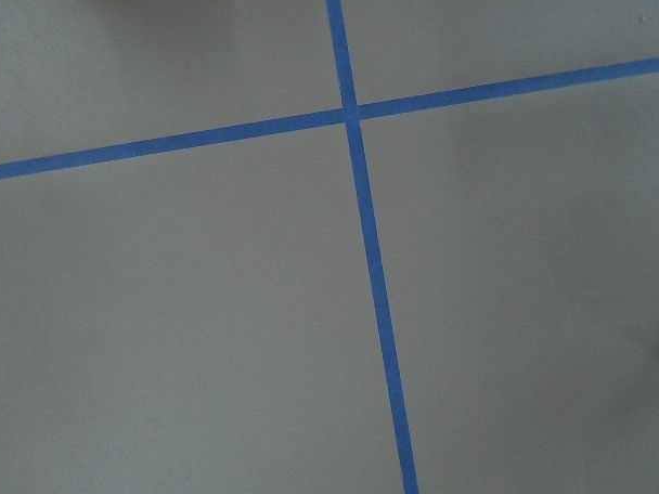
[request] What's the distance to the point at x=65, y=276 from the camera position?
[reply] 0.347 meters.
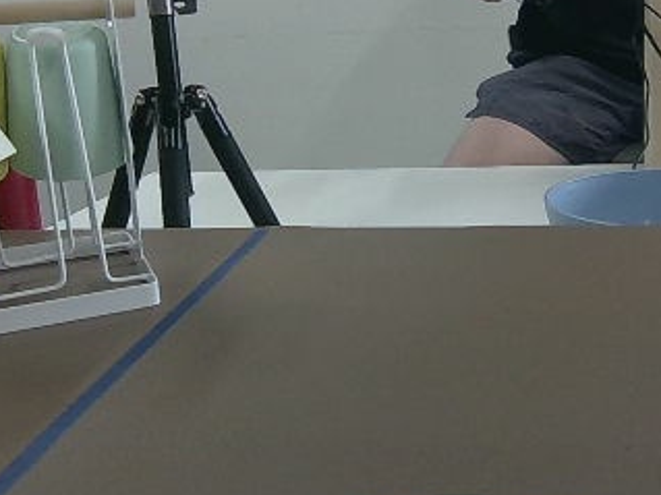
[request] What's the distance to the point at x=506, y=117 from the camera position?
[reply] 1.447 meters.
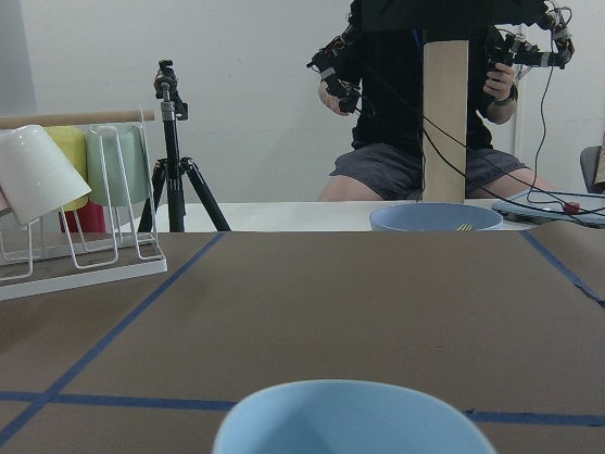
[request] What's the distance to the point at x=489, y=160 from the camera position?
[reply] 1.463 meters.
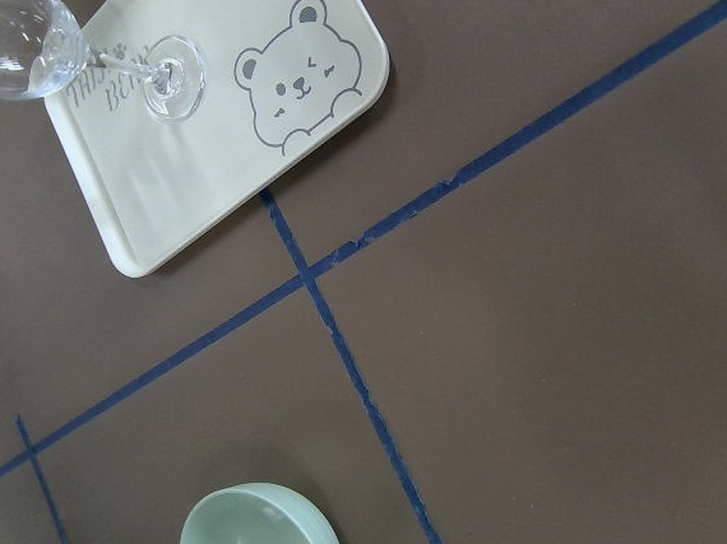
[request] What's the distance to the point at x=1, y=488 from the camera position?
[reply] 0.657 meters.
